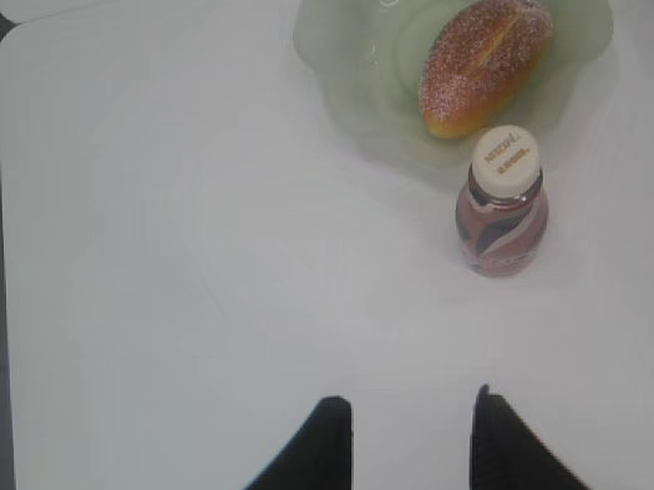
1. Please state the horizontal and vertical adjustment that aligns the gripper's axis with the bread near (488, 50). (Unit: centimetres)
right 5.5, up 6.7
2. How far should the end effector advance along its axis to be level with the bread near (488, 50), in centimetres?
33.2
